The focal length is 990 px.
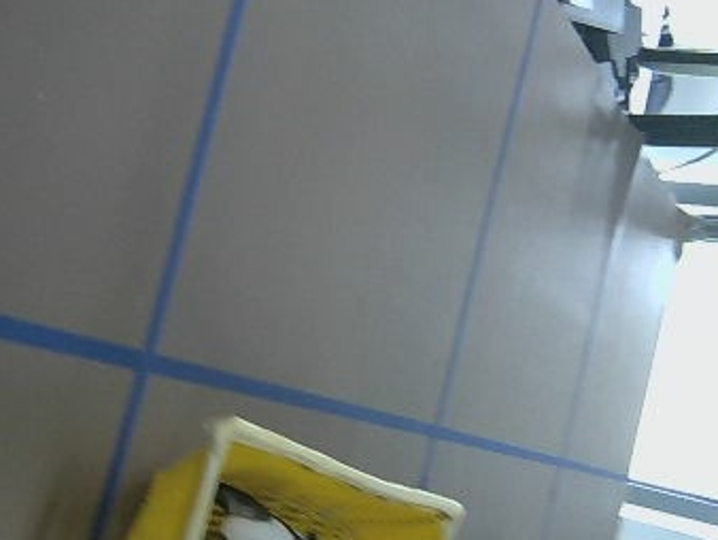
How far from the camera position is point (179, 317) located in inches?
21.36

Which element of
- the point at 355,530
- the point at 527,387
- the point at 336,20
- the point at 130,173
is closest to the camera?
the point at 130,173

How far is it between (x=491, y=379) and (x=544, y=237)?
15.8 centimetres

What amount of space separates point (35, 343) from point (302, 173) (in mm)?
229

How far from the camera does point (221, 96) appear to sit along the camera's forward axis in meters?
0.546

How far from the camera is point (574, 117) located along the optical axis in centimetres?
102.0

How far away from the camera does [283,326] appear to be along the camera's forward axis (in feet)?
2.070

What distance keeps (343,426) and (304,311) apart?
112 mm

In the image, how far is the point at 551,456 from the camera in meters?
1.099

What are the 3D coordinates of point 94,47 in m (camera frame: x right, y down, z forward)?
(-0.125, -0.106, 0.458)

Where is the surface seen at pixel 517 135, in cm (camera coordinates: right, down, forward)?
(14.0, -12.1, 90.8)

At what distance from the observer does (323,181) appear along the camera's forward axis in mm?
645

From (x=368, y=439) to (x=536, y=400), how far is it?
339 mm

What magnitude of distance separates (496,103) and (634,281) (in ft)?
1.490

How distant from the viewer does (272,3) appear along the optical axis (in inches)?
22.54

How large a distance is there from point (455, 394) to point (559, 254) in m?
0.235

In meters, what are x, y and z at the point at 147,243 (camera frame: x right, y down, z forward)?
(-0.112, -0.014, 0.513)

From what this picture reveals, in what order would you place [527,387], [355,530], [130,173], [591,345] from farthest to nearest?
1. [591,345]
2. [527,387]
3. [355,530]
4. [130,173]

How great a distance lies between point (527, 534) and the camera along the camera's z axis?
107.2cm

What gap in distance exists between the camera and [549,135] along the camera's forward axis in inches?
38.27

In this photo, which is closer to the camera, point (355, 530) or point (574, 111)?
point (355, 530)

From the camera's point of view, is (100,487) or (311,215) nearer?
(100,487)

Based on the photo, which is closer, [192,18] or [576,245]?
[192,18]
